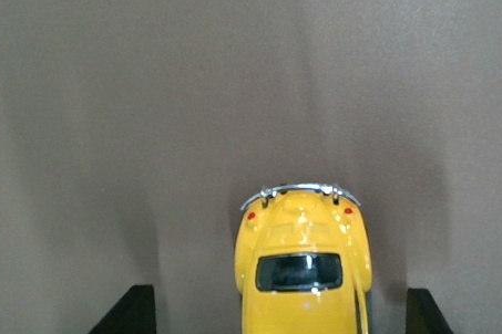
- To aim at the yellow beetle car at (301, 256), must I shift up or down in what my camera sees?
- up
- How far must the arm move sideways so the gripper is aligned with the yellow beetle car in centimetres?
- 0.7 cm to the right
